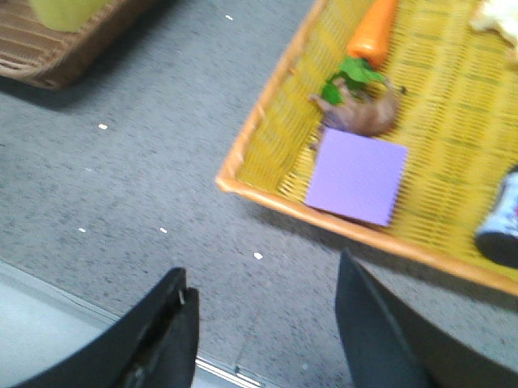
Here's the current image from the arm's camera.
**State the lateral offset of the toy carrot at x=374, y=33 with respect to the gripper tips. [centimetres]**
Just about 11.6 centimetres to the right.

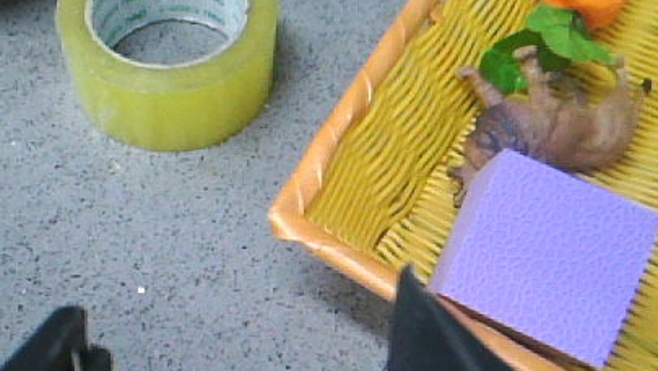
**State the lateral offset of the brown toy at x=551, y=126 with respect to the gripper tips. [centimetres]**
Just about 14.1 centimetres to the right.

